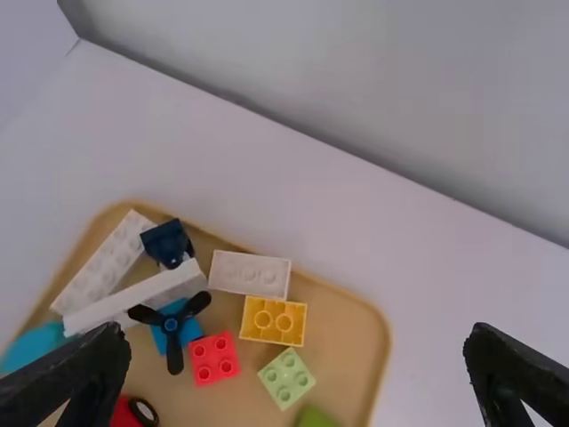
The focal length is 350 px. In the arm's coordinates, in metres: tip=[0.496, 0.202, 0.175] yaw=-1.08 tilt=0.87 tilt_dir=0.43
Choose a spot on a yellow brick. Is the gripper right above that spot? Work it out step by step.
Yellow brick: at (275, 320)
Going straight down, the gripper lands at: (277, 359)
Offset right in the image ≈ -0.001 m
Offset up in the image ≈ 0.028 m
Image right, in the arm's axes = (cos(yaw), sin(yaw)) = (cos(-1.08), sin(-1.08)) = (0.471, -0.882)
Image up, in the arm's axes = (-sin(yaw), cos(yaw)) = (0.882, 0.471)
Move = offset right * image right + offset up * image up = -0.001 * (0.471, -0.882) + 0.028 * (0.882, 0.471) = (0.024, 0.014) m
Target = tip + move = (0.496, 0.202) + (0.024, 0.014) = (0.520, 0.216) m
Length of the move = sqrt(0.024^2 + 0.014^2) = 0.028 m
Lined up (within 0.02 m)? 0.028 >= 0.02, so no
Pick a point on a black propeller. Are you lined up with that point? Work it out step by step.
Black propeller: at (172, 320)
Going straight down, the gripper lands at: (277, 359)
Offset right in the image ≈ -0.078 m
Offset up in the image ≈ 0.027 m
Image right, in the arm's axes = (cos(yaw), sin(yaw)) = (cos(-1.08), sin(-1.08)) = (0.471, -0.882)
Image up, in the arm's axes = (-sin(yaw), cos(yaw)) = (0.882, 0.471)
Move = offset right * image right + offset up * image up = -0.078 * (0.471, -0.882) + 0.027 * (0.882, 0.471) = (-0.013, 0.082) m
Target = tip + move = (0.496, 0.202) + (-0.013, 0.082) = (0.483, 0.284) m
Length of the move = sqrt((-0.013)^2 + 0.082^2) = 0.083 m
Lined up (within 0.02 m)? 0.083 >= 0.02, so no
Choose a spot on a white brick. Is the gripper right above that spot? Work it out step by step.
White brick: at (251, 274)
Going straight down, the gripper lands at: (277, 359)
Offset right in the image ≈ -0.021 m
Offset up in the image ≈ 0.065 m
Image right, in the arm's axes = (cos(yaw), sin(yaw)) = (cos(-1.08), sin(-1.08)) = (0.471, -0.882)
Image up, in the arm's axes = (-sin(yaw), cos(yaw)) = (0.882, 0.471)
Move = offset right * image right + offset up * image up = -0.021 * (0.471, -0.882) + 0.065 * (0.882, 0.471) = (0.047, 0.049) m
Target = tip + move = (0.496, 0.202) + (0.047, 0.049) = (0.543, 0.251) m
Length of the move = sqrt(0.047^2 + 0.049^2) = 0.068 m
Lined up (within 0.02 m)? 0.068 >= 0.02, so no
